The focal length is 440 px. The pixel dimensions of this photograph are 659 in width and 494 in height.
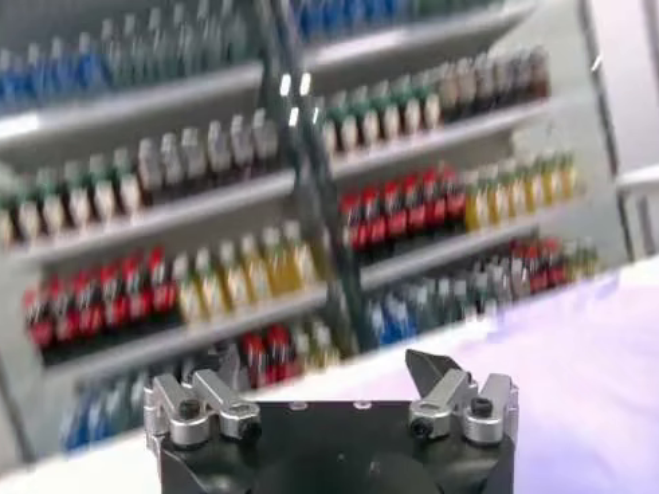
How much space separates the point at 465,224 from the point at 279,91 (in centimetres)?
75.1

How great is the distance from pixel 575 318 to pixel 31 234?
50.68 inches

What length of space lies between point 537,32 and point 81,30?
1.515 m

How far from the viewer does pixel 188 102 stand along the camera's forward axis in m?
1.336

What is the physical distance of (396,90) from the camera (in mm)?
1431

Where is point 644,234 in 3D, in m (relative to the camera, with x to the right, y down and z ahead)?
(0.956, -0.038, 1.418)

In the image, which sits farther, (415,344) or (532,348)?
(415,344)

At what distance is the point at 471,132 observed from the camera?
1.477 meters

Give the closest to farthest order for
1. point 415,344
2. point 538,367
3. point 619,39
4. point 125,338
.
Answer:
1. point 538,367
2. point 415,344
3. point 125,338
4. point 619,39

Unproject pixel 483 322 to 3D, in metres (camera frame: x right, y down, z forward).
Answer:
(0.198, 0.098, 0.588)

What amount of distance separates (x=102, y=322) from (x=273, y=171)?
2.195ft

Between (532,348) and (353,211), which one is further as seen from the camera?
(353,211)

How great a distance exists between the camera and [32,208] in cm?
116.2

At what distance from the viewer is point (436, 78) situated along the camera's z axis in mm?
1458

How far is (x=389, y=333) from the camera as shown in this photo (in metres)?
1.413

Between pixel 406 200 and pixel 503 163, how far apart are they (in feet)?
1.232

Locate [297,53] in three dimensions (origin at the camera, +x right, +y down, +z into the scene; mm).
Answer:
(-90, -530, 1213)

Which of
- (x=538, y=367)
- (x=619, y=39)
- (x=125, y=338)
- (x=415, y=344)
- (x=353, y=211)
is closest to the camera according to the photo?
(x=538, y=367)

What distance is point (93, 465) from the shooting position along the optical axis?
1.531 ft

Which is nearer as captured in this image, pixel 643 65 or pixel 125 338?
pixel 125 338

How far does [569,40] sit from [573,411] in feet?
4.837

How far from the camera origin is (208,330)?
4.101 feet

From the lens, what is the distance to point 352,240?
138.0cm
